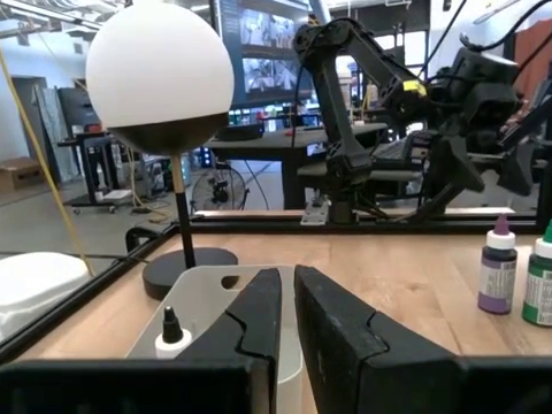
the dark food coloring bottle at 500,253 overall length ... 0.115 m
